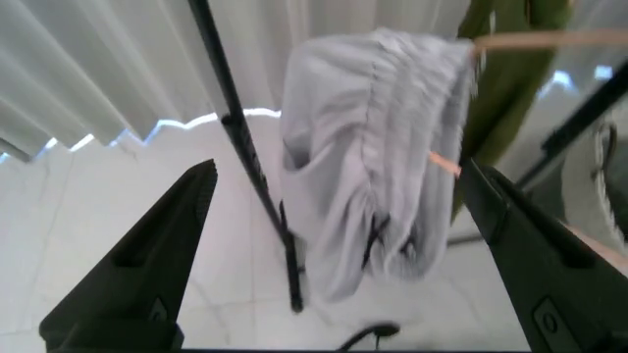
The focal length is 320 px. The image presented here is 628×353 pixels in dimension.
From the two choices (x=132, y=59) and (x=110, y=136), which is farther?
(x=110, y=136)

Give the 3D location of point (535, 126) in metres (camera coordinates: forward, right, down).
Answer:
(1.390, 0.986, -0.229)

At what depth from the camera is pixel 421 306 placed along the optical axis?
1.052 metres

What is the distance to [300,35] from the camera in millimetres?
1142

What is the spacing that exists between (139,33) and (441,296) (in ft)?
4.435

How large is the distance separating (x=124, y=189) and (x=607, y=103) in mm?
1575

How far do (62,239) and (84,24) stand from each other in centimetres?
82.2

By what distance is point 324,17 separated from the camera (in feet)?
3.588

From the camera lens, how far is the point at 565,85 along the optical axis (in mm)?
1491

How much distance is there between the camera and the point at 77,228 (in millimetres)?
1264

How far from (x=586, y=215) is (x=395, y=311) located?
23.51 inches

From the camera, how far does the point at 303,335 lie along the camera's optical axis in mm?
1024

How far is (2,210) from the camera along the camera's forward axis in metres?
1.327

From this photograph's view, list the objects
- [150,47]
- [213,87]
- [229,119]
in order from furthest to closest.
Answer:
[213,87] → [150,47] → [229,119]

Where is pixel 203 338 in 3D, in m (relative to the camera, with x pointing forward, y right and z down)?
(1.037, -0.357, 0.531)

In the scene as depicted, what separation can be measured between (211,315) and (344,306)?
453 mm

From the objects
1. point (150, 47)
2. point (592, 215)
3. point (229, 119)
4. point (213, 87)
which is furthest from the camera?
point (213, 87)

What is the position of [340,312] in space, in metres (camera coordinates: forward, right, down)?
(1.052, 0.096, 0.447)

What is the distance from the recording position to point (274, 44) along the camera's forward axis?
1.182 m

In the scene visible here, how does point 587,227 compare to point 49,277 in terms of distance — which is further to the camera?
point 49,277

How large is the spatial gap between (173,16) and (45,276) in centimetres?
105.8

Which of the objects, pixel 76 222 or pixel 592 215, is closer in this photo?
pixel 592 215

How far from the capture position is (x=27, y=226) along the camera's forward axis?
50.43 inches
